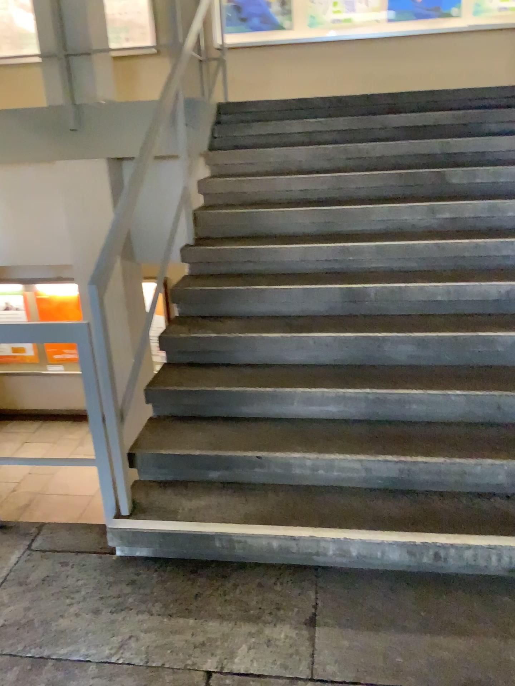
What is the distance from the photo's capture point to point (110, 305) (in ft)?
13.0

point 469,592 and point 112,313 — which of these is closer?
point 469,592

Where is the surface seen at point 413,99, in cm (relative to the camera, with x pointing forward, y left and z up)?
(412, -113, 171)

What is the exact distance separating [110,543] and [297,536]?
0.74 m

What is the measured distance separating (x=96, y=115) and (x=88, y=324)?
8.12 feet

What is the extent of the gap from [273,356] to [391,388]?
58 cm

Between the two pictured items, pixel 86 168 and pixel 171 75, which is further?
pixel 86 168

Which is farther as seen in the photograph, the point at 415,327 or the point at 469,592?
the point at 415,327

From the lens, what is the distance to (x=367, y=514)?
220 cm

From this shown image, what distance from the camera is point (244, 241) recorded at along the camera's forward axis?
3383 millimetres

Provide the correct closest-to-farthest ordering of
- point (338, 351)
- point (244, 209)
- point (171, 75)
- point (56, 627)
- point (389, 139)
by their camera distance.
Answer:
point (56, 627) < point (338, 351) < point (171, 75) < point (244, 209) < point (389, 139)

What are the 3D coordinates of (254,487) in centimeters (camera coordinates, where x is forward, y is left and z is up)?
(239, 1, -64)

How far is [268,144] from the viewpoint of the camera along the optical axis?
3936mm

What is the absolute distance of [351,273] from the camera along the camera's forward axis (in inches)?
123

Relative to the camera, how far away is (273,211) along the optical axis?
3.46 metres

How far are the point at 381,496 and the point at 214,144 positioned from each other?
107 inches

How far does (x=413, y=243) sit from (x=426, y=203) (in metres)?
0.32

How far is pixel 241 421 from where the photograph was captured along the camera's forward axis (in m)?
2.59

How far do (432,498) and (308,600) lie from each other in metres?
0.64

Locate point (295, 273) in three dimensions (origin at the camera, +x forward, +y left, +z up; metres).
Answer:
(3.15, -0.21, 0.34)

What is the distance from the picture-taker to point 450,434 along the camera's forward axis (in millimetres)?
2391

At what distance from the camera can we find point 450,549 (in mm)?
2049

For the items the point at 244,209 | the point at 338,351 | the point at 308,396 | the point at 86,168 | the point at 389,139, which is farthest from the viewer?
the point at 86,168
